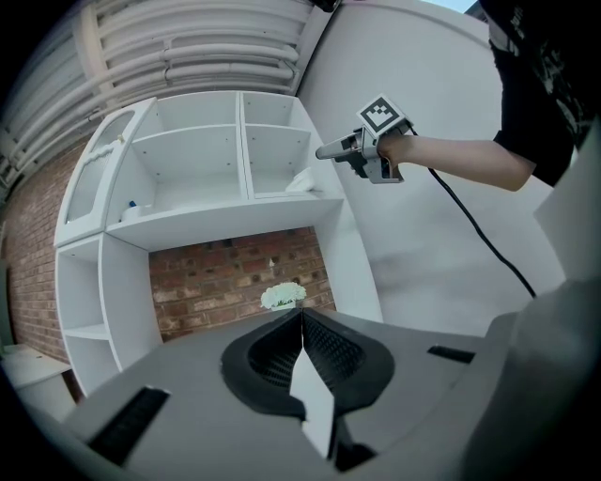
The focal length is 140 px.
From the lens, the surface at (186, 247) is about 19.5 in away.
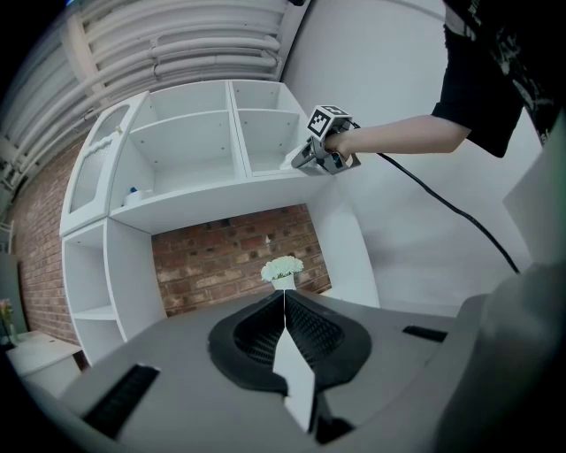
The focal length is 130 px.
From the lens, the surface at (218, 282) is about 20.0 in away.
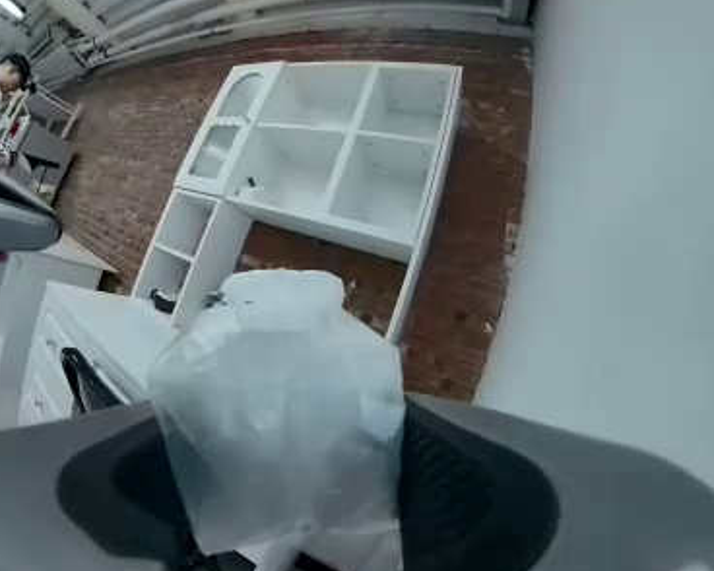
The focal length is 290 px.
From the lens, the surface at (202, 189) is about 37.5 in away.
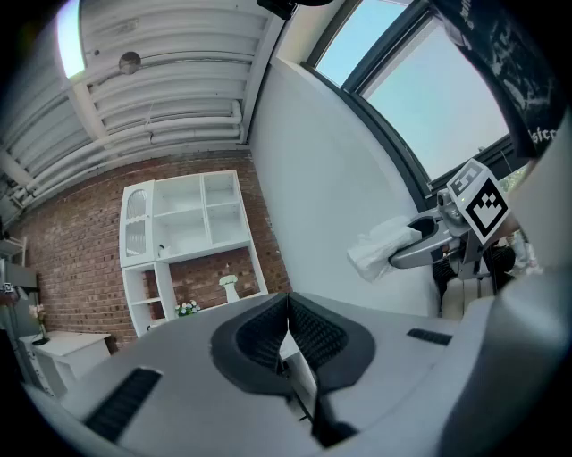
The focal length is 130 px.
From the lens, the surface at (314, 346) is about 2.9 in away.
